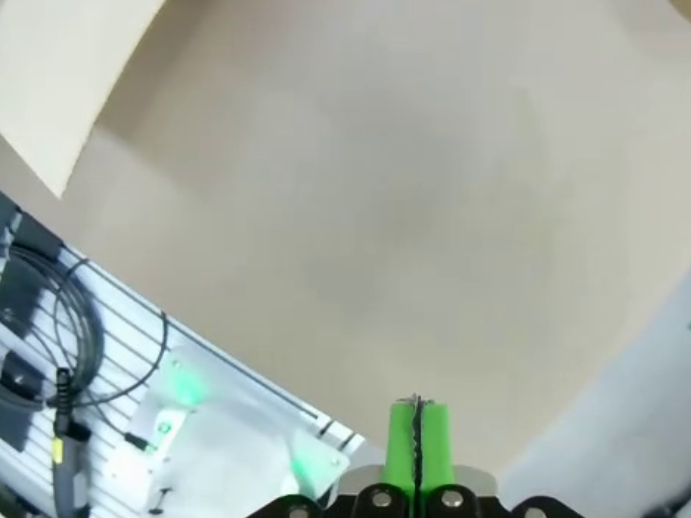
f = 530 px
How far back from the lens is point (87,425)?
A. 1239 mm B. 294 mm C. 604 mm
C. 604 mm
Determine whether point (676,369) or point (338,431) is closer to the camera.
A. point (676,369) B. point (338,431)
B. point (338,431)
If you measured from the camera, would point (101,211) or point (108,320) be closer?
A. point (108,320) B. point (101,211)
B. point (101,211)
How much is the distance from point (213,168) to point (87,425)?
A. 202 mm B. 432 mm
B. 432 mm
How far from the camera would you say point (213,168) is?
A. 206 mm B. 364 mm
B. 364 mm
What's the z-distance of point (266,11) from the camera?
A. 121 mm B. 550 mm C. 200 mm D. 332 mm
D. 332 mm
